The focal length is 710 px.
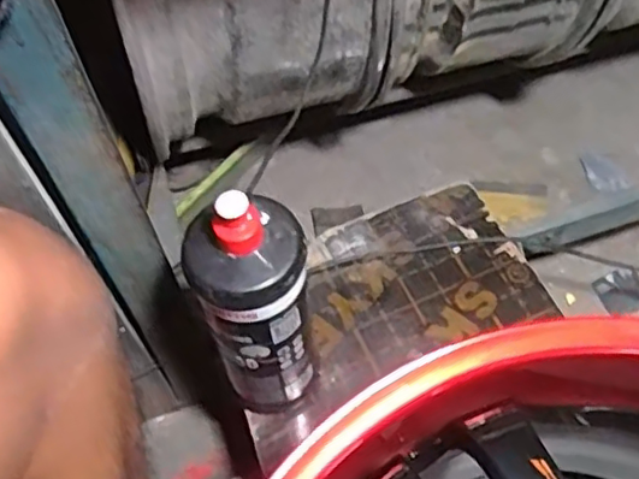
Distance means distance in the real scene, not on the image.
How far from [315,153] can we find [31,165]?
0.646 meters

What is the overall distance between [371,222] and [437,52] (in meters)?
0.192

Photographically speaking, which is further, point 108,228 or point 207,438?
point 207,438

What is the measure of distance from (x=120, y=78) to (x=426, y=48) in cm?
35.0

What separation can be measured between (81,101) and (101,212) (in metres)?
0.102

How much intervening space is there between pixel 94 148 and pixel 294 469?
0.725 feet

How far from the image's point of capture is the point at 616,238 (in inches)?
36.82

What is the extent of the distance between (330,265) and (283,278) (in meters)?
0.272

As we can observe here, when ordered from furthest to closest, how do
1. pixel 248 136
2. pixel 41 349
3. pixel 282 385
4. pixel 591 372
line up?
pixel 248 136
pixel 282 385
pixel 591 372
pixel 41 349

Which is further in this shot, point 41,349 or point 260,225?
point 260,225

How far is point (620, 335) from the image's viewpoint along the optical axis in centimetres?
40.4

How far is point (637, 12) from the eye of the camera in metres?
0.794

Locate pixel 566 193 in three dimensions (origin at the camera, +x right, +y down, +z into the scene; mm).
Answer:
(346, -65, 978)

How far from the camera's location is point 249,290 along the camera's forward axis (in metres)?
0.454

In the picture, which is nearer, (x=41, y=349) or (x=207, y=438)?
(x=41, y=349)

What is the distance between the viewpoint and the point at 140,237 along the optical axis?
0.521 metres

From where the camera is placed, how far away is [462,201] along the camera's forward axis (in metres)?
0.764

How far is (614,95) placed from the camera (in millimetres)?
1085

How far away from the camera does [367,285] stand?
0.716 meters

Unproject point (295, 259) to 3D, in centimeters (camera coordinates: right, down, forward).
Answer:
(-1.6, 1.3, 46.4)

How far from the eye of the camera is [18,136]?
1.348ft

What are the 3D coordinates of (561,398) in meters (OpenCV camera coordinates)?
(0.148, 0.097, 0.426)

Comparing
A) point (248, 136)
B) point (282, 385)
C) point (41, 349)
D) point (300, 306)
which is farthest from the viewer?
point (248, 136)
